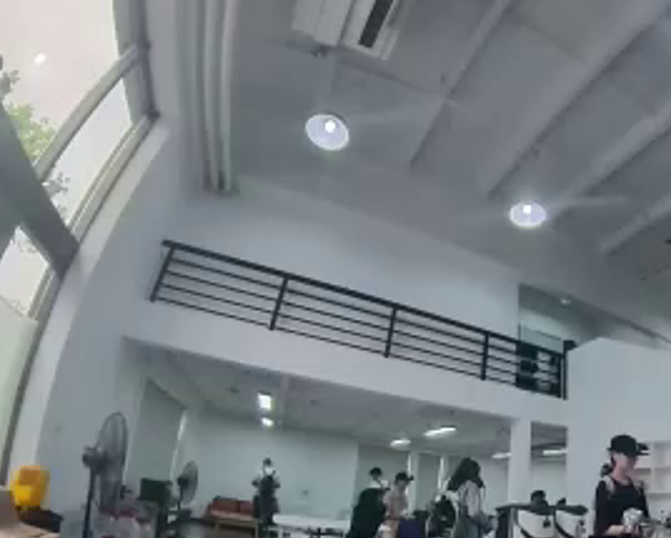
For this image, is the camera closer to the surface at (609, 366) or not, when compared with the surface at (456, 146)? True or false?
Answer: true
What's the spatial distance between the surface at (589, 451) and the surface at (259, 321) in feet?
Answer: Straight line: 15.4 feet.
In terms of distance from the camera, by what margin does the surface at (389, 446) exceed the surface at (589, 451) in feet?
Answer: Roughly 12.2 feet farther from the camera.
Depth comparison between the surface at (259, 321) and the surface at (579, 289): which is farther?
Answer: The surface at (579, 289) is farther.
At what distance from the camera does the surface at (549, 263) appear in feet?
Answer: The surface at (549, 263) sits about 19.3 feet away.
